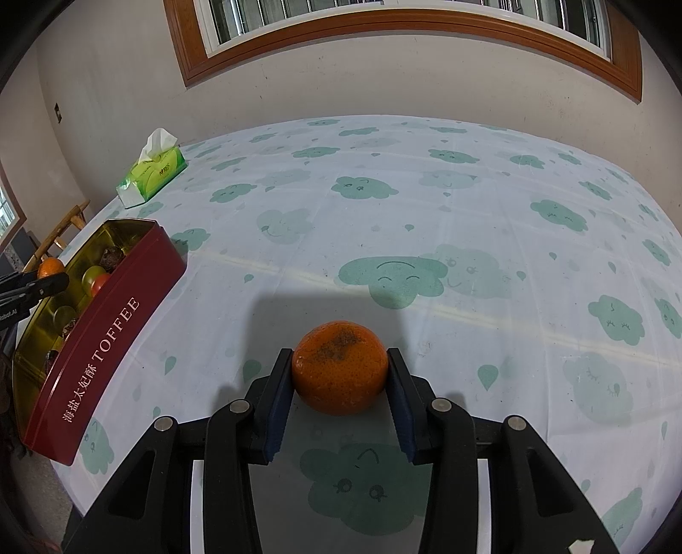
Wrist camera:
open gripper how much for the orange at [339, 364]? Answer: 1.5 inches
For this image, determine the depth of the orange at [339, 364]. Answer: 3.8 inches
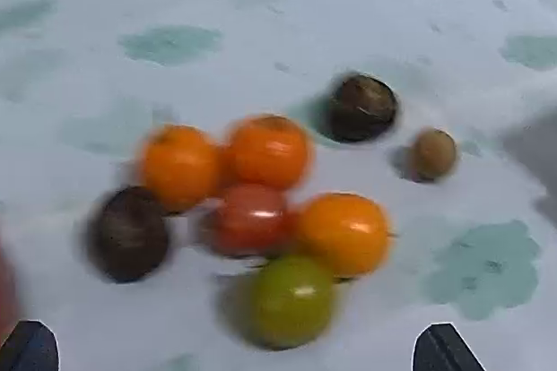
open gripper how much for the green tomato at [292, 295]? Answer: 1.2 inches
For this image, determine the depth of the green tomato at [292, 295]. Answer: 7.6 inches
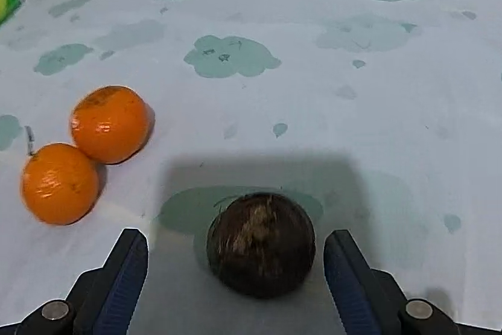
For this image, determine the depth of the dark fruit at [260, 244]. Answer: 4.6 inches
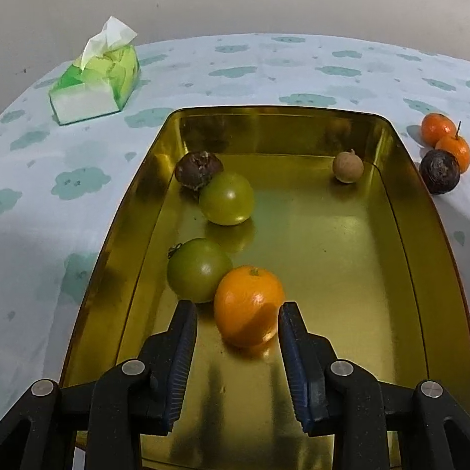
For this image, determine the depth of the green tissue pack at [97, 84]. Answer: 12.3 inches
